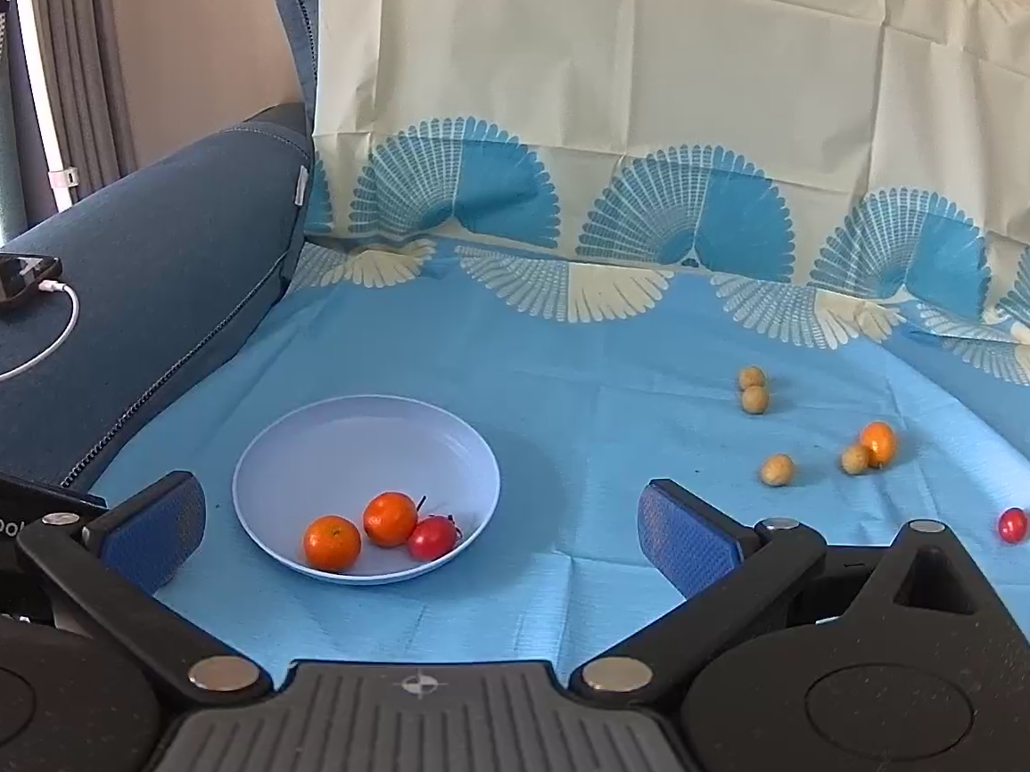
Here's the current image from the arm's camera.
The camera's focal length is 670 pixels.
Question: Is the small orange fruit located at (333, 541) narrow enough to fit between the fingers when they open to 7 cm?
Answer: Yes.

Question: Toward the small orange fruit located at (333, 541), how far does the red cherry tomato located at (437, 533) need to go in each camera direction: left/right, up/down, forward/back? In cm, please.
Answer: 6.8 cm left; 0.4 cm down; 0.9 cm back.

